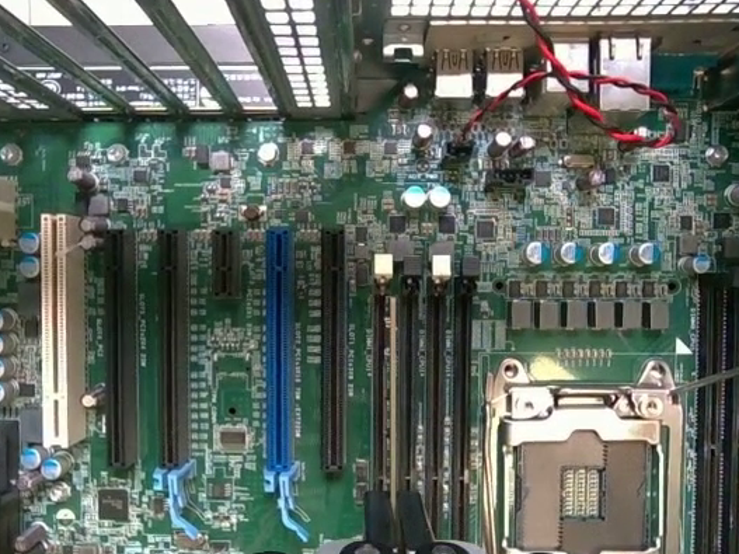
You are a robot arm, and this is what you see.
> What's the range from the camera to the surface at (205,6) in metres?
0.220 metres
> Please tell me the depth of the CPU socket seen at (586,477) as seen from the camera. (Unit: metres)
0.211 metres
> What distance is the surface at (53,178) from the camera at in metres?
0.212 metres
